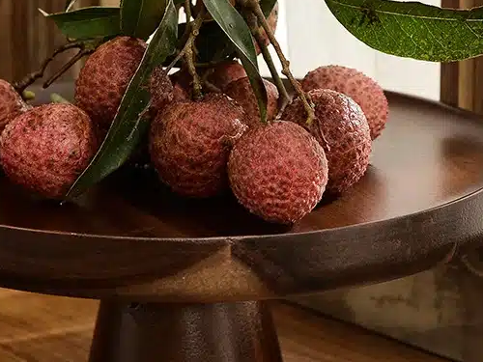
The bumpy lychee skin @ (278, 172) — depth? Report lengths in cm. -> 64.1
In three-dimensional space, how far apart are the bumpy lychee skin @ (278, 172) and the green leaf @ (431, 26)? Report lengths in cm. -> 8.0
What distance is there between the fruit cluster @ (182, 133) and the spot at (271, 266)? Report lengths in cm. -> 6.5
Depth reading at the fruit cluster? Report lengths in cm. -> 66.7
